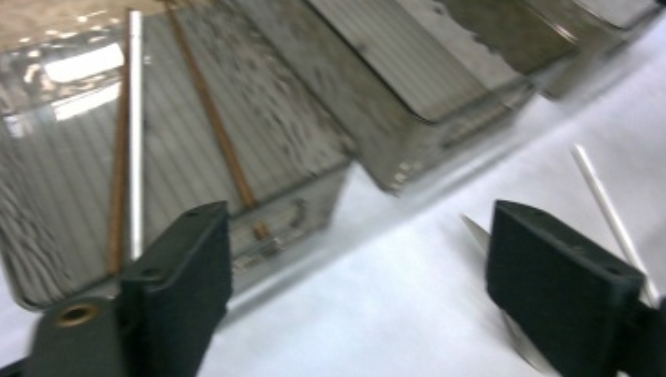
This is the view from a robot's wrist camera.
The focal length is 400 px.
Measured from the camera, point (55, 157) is 25.0 centimeters away.
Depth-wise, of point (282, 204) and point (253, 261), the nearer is point (282, 204).
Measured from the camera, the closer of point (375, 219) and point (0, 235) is point (0, 235).
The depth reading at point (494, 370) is 22.9 centimeters.
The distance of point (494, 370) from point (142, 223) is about 22.7 centimeters.
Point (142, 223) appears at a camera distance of 23.7 centimeters.
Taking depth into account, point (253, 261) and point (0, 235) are 11.7 centimeters apart.
